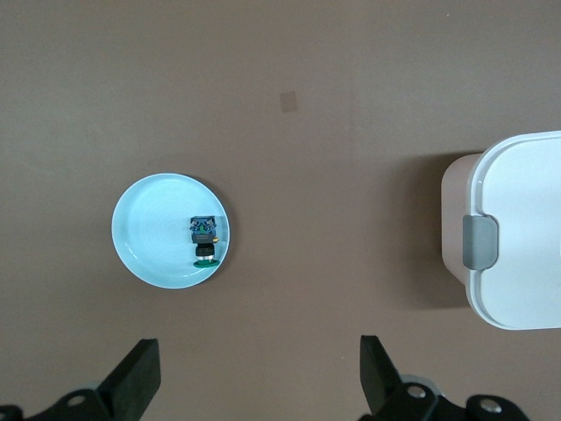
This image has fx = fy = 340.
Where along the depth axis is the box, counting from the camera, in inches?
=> 15.1
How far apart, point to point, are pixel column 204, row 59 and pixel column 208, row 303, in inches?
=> 15.2
